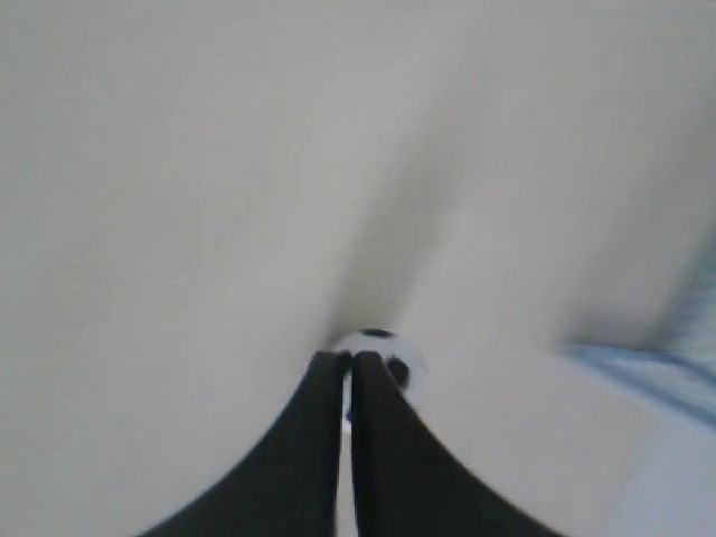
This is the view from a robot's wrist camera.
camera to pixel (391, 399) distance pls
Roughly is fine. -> 9 cm
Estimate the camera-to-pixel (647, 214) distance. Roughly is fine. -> 26 cm
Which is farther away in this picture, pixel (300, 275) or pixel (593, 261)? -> Pixel (593, 261)
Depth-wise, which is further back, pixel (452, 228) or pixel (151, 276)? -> Pixel (452, 228)
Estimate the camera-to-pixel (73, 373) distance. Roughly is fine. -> 15 cm
